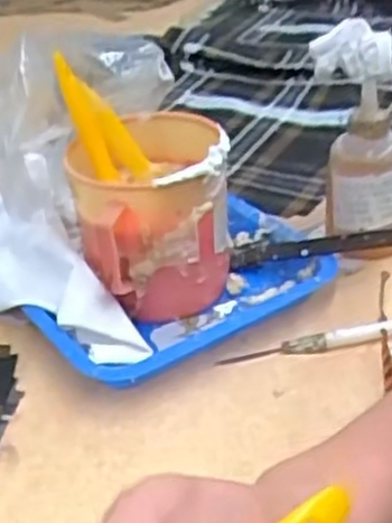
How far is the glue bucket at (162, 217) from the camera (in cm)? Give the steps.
Opposite edges: (154, 111), (154, 323)
Actual span ≈ 16.0 cm
Span in pixels = 323 - 111 = 212 px
Focal length ≈ 810 px
Distance from the camera = focal length · actual span / span in pixels = 810 · 16.0 / 212 = 61.1 cm
